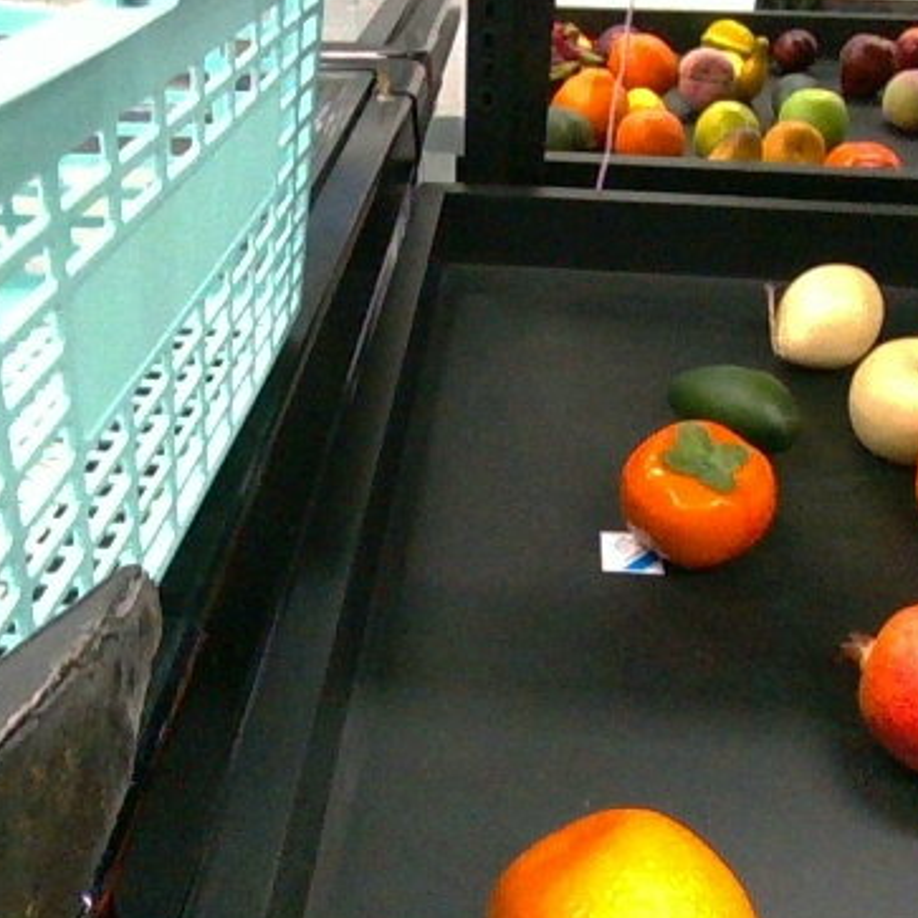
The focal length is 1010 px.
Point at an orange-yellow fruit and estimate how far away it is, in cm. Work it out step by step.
Position in the image: (623, 901)
Endpoints: (491, 900), (749, 900)
Size in the image = 749 - 491 = 258 px
Actual size ≈ 9.0 cm
Depth = focal length × actual size / size in the image = 1010 × 9.0 / 258 = 35.2 cm
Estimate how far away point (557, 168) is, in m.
0.922
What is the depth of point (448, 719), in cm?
50.6
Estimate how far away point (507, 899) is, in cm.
35.4
